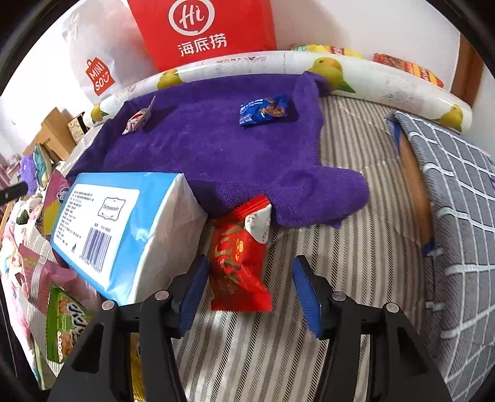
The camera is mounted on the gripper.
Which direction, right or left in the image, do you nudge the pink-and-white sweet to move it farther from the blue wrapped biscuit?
Left.

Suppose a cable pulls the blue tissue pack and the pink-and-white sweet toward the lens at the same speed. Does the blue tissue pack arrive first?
Yes.

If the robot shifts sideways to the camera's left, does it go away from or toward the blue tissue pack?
Toward.

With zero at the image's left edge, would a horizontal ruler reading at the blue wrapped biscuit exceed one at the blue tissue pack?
Yes.

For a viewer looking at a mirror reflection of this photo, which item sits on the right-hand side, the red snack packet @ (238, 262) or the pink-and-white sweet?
The pink-and-white sweet.

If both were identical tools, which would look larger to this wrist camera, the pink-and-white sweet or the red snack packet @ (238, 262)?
The red snack packet.

